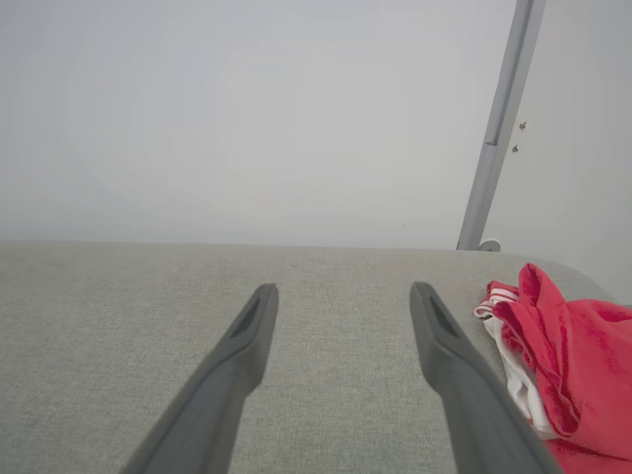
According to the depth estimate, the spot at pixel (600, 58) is 18.1 inches from the camera.
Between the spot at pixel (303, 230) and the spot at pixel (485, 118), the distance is 13.3 inches.
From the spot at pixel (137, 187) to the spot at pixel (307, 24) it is 14.2 inches.
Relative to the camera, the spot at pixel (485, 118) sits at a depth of 18.3 inches.
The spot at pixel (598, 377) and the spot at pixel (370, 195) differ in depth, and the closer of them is the spot at pixel (598, 377).
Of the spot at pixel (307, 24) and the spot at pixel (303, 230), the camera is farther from the spot at pixel (303, 230).
